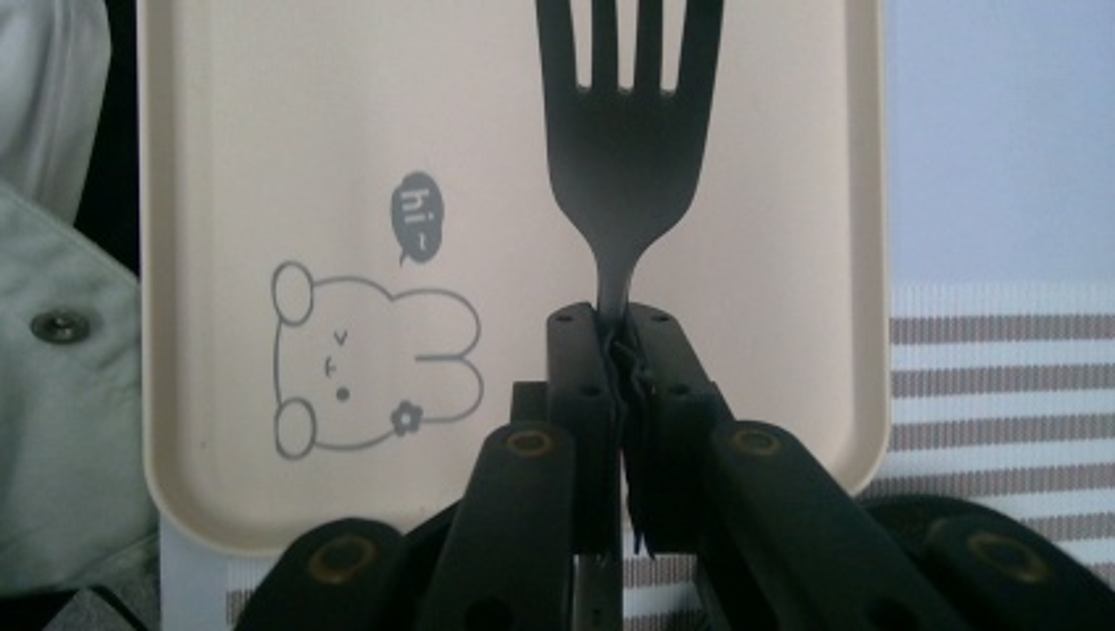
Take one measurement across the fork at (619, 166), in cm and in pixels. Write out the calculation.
True size ≈ 2.6 cm
Edges: (550, 166), (700, 166)
Size in the image = 700 - 550 = 150 px
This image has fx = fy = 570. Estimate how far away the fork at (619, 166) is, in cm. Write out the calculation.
Distance = focal length * true size / size in the image = 570 * 2.6 / 150 = 9.9 cm
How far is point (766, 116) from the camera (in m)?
0.231
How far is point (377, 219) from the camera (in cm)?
20.4
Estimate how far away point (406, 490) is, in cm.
20.4
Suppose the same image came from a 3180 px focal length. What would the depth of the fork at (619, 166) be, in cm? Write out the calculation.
Distance = focal length * true size / size in the image = 3180 * 2.6 / 150 = 55.1 cm
